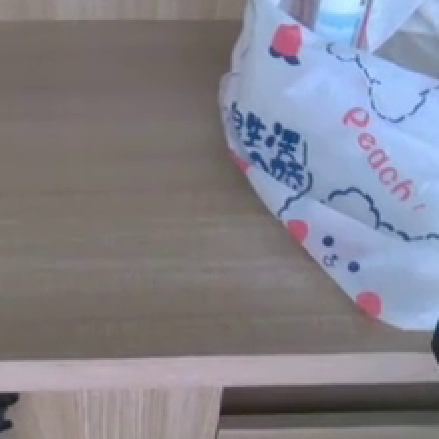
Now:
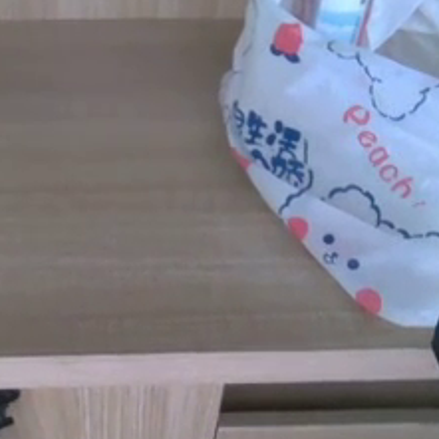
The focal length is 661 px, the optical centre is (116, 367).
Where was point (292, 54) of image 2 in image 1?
[292, 56]
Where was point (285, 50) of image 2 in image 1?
[284, 52]
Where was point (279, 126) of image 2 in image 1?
[278, 128]
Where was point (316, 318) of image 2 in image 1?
[316, 321]
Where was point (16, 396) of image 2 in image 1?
[15, 399]
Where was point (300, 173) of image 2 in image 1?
[300, 176]
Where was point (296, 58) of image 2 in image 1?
[296, 60]
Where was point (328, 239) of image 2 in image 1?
[328, 241]
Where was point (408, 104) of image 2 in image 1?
[407, 106]
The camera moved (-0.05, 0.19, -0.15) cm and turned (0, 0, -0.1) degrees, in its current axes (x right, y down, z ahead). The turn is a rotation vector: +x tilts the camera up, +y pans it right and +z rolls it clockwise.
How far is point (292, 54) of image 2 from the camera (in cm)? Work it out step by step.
Same point in image 1: (292, 56)
Lens distortion: small
Corrected for the turn = (292, 56) rotated by (0, 0, 0.1) degrees = (293, 56)
Disparity in y = 56 - 54 = 2 px, too small to triangulate
Depth by eye ≈ 41.3 cm
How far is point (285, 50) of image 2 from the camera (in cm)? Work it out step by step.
Same point in image 1: (284, 52)
Lens distortion: small
Corrected for the turn = (284, 52) rotated by (0, 0, 0.1) degrees = (285, 52)
Disparity in y = 52 - 50 = 2 px, too small to triangulate
Depth by eye ≈ 41.8 cm
